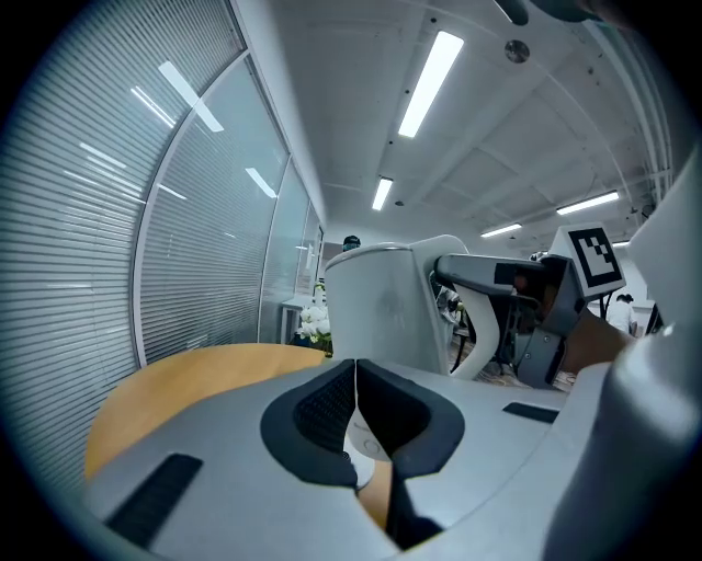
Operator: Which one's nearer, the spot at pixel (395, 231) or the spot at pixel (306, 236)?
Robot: spot at pixel (306, 236)
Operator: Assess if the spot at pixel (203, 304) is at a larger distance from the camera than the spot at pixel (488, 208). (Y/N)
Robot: N.
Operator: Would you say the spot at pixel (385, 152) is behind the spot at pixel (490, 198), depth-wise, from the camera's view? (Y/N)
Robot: N.
